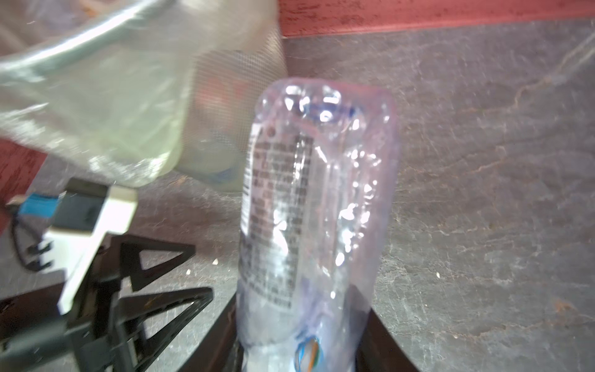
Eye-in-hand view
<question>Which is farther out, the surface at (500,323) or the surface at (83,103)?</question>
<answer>surface at (500,323)</answer>
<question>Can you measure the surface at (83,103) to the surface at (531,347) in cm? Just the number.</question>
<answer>46.9</answer>
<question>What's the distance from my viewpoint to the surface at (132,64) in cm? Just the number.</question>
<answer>11.6</answer>
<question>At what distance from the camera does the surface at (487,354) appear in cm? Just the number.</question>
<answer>24.4</answer>
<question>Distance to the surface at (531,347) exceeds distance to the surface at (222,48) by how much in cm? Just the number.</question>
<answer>9.4</answer>
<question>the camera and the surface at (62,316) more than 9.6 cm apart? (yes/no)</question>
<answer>Yes.</answer>
